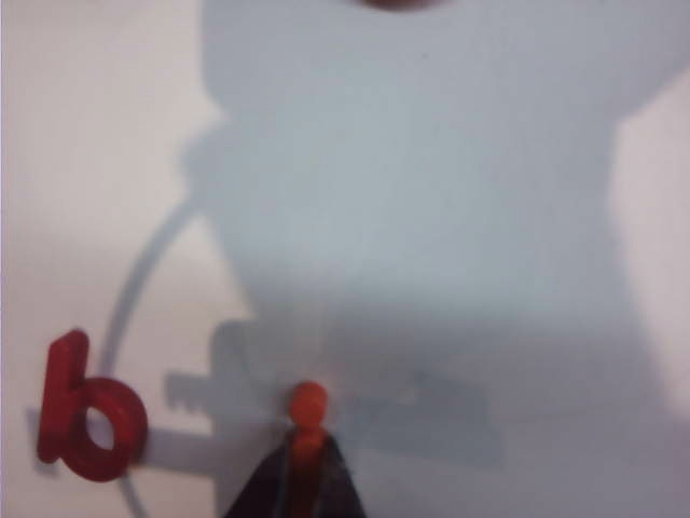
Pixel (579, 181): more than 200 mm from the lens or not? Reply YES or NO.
NO.
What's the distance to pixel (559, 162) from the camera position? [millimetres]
80 mm.
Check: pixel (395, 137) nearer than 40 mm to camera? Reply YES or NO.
NO.
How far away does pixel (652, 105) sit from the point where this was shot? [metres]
0.076 m.
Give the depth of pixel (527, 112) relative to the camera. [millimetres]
79 mm.
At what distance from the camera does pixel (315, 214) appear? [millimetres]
90 mm.
